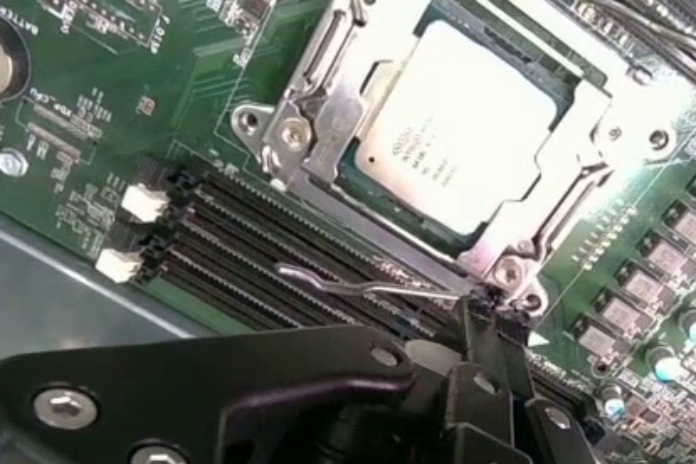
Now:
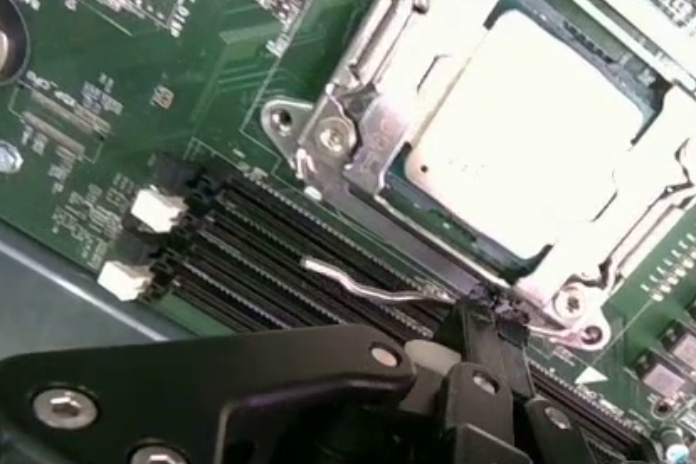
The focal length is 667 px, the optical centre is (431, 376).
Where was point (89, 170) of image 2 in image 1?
[86, 171]
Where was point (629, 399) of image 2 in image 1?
[570, 360]
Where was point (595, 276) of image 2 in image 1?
[530, 249]
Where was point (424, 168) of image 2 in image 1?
[371, 159]
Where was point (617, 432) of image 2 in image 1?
[562, 391]
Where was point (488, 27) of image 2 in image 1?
[418, 36]
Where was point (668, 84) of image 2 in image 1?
[578, 79]
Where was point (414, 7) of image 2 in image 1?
[355, 21]
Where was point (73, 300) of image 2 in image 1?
[74, 285]
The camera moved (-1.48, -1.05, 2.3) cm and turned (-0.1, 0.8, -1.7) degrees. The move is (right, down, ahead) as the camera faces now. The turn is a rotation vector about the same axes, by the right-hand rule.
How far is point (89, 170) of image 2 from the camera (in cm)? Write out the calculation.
In image 1: (86, 171)
Lens distortion: small
Without the rotation = (86, 171) rotated by (0.1, -0.8, 1.7) degrees = (80, 158)
Parallax in y = 158 − 170 = -12 px
Pixels from centre = 158 − 376 = -218 px
Depth = (focal length × move down − pixels from centre × move ahead) ÷ parallax = (667 × (-1.05) − (-218) × 2.3) ÷ (-12) = (-700.35 − (-501.4)) ÷ (-12) = -198.95 ÷ (-12) = 16.6 cm
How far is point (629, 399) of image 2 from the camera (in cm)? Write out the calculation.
In image 1: (570, 360)
Lens distortion: small
Without the rotation = (570, 360) rotated by (0.1, -0.8, 1.7) degrees = (561, 363)
Parallax in x = 561 − 629 = -68 px
Pixels from centre = 561 − 431 = 130 px
Depth = (focal length × move right − pixels from centre × move ahead) ÷ parallax = (667 × (-1.48) − 130 × 2.3) ÷ (-68) = (-987.16 − 299) ÷ (-68) = -1286.16 ÷ (-68) = 18.9 cm
